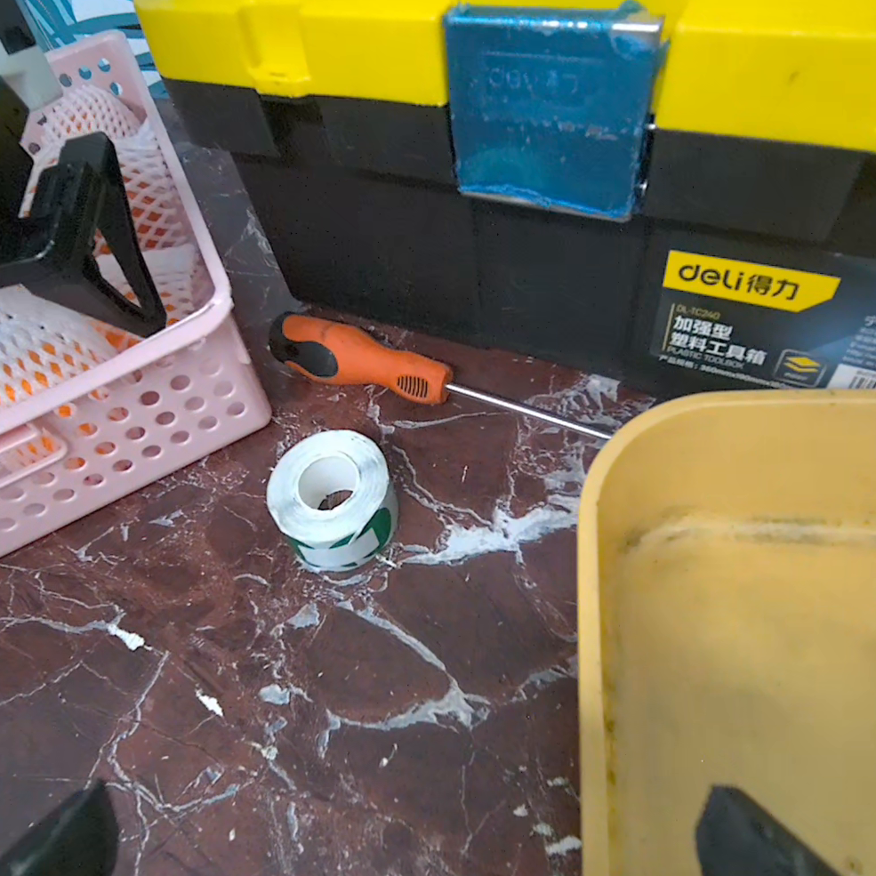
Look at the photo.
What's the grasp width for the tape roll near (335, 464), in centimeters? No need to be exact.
5 centimeters.
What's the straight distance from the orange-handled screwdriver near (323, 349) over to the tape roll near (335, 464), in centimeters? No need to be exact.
7 centimeters.
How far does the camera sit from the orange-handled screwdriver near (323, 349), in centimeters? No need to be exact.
30 centimeters.
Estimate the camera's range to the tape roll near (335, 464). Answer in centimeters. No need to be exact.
27 centimeters.
